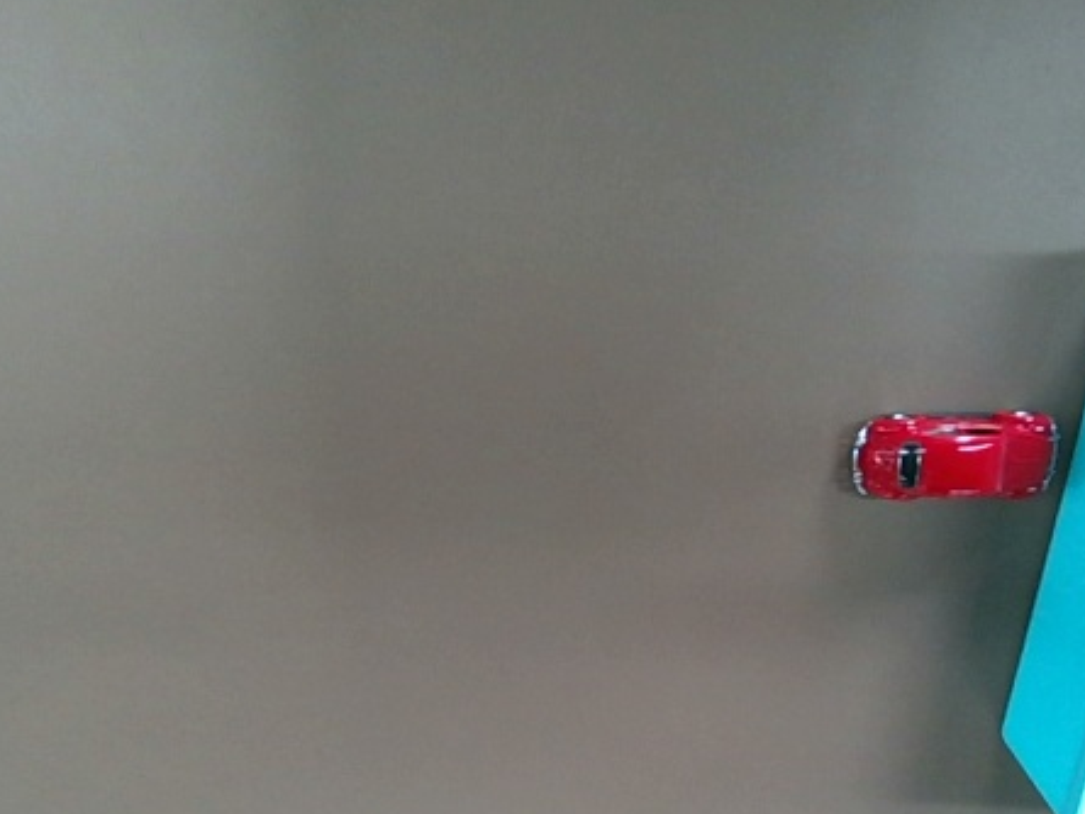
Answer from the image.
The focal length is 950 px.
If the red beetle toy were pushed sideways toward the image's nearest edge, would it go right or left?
right
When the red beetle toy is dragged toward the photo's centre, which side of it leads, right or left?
left
